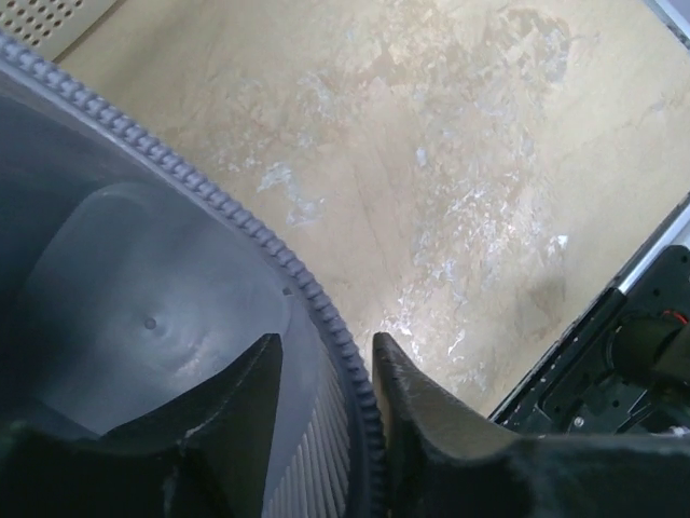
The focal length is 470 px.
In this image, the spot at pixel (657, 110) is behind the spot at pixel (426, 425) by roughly thirty-five centimetres.
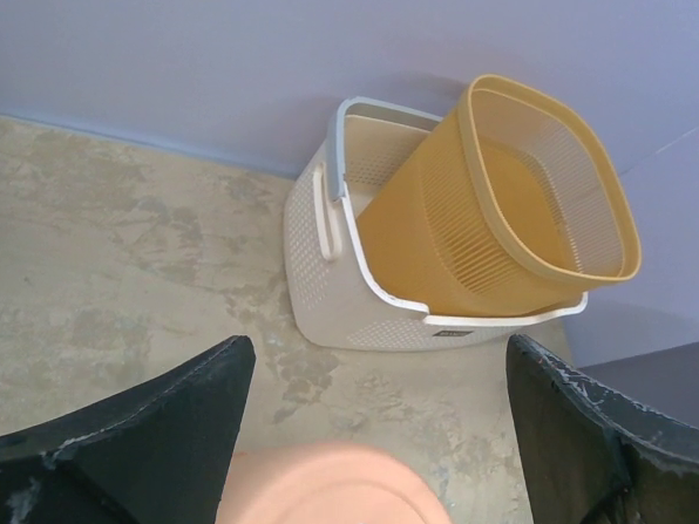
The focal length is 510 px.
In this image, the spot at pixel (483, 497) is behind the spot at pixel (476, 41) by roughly eleven centimetres.
